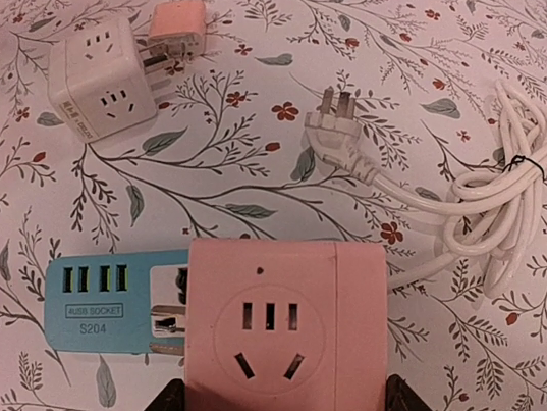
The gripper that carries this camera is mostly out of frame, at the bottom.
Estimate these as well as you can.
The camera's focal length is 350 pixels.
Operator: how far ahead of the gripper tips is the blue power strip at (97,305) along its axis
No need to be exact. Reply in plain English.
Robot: In the gripper's forward direction, the gap from the tips to the blue power strip at (97,305) measures 5 cm.
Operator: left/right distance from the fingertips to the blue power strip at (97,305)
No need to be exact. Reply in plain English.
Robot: Centering the tool tip on the blue power strip at (97,305) calls for a sideways translation of 9 cm left.
